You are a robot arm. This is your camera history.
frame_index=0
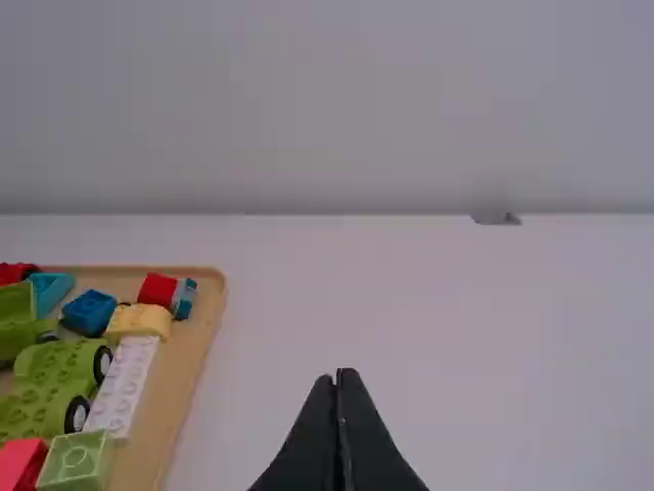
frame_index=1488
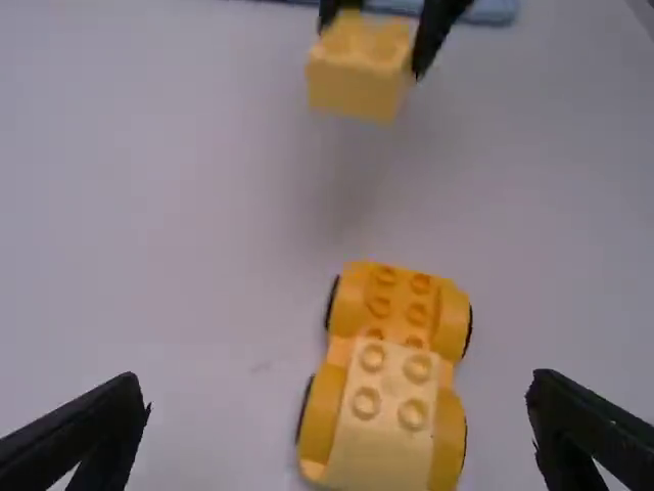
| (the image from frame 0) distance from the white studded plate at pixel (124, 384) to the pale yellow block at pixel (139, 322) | 5.9 centimeters |
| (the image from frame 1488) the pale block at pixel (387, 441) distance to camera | 12.7 centimeters |
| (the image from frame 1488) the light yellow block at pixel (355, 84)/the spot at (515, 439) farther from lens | the spot at (515, 439) |
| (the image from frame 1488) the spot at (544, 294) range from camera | 20.6 centimeters |
